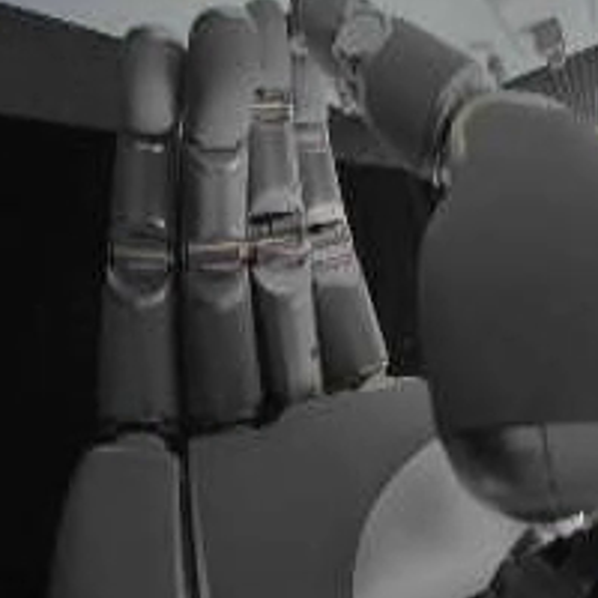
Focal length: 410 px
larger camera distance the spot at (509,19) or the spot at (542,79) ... the spot at (542,79)
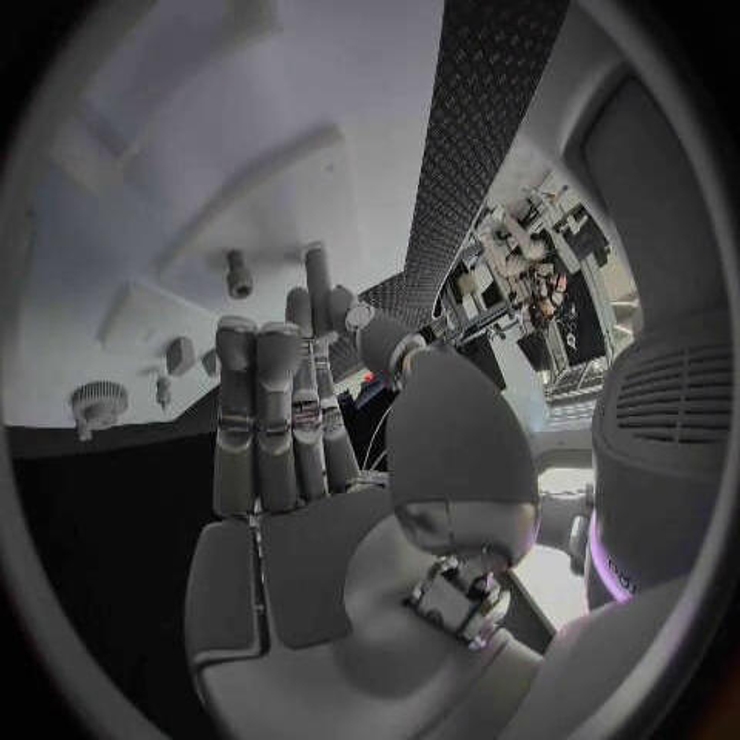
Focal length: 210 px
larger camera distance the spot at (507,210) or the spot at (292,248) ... the spot at (507,210)
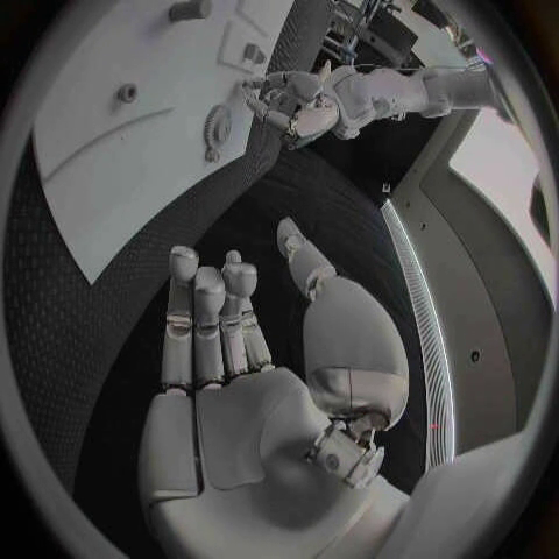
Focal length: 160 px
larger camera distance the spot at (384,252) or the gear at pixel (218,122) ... the spot at (384,252)
